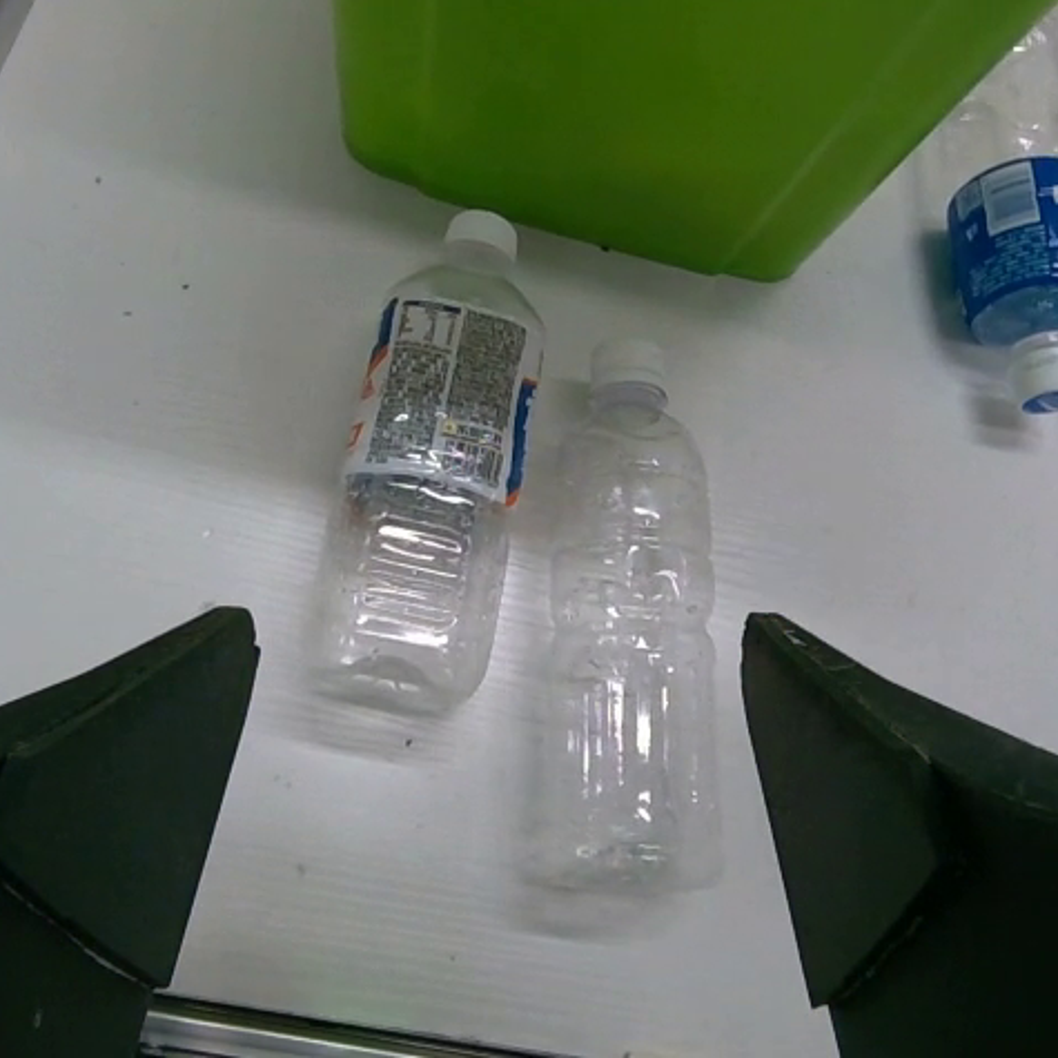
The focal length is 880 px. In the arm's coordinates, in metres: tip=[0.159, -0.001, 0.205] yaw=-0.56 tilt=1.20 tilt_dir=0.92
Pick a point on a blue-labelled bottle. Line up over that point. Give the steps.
Blue-labelled bottle: at (1023, 212)
Where the gripper would land: (400, 729)
Gap right in the image ≈ 0.272 m
Gap up in the image ≈ 0.235 m
Image right, in the arm's axes = (cos(yaw), sin(yaw)) = (cos(-0.56), sin(-0.56)) = (0.847, -0.531)
Image up, in the arm's axes = (-sin(yaw), cos(yaw)) = (0.531, 0.847)
Move = gap right × image right + gap up × image up = 0.272 × (0.847, -0.531) + 0.235 × (0.531, 0.847) = (0.355, 0.055) m
Target = tip + move = (0.159, -0.001) + (0.355, 0.055) = (0.514, 0.054) m
Distance to move = √(0.355² + 0.055²) = 0.359 m
Lined up before the move (within 0.02 m)? 0.359 ≥ 0.02, so no
